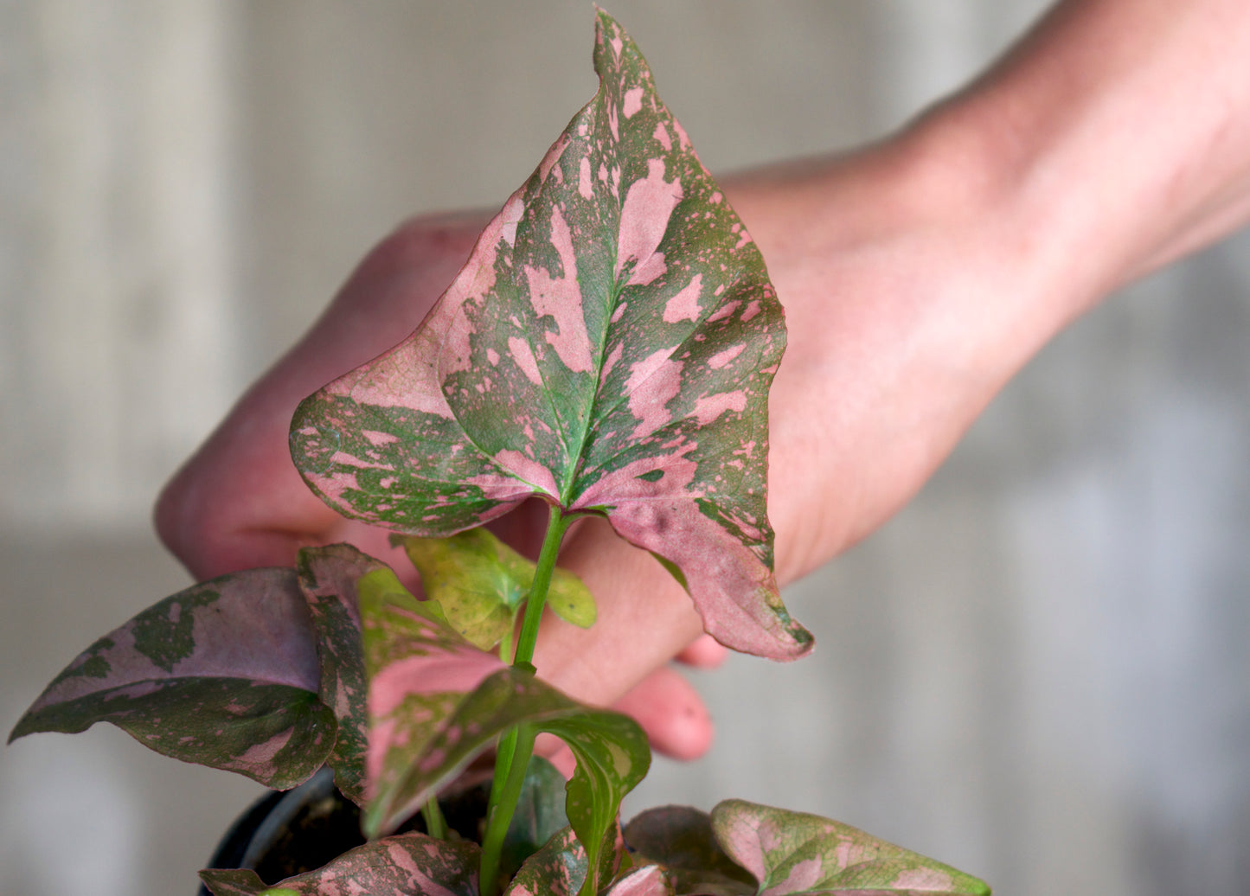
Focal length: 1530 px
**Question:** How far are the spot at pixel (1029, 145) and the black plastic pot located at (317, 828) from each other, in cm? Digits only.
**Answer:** 19.2

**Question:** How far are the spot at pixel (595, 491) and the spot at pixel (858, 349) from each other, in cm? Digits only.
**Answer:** 11.7

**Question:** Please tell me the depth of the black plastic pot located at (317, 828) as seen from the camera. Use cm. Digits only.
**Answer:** 22.8

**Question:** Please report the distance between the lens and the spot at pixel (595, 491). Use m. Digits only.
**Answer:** 0.167

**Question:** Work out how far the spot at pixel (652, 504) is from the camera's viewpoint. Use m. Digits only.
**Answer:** 0.165

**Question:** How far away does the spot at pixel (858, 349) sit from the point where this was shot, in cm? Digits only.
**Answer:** 27.2

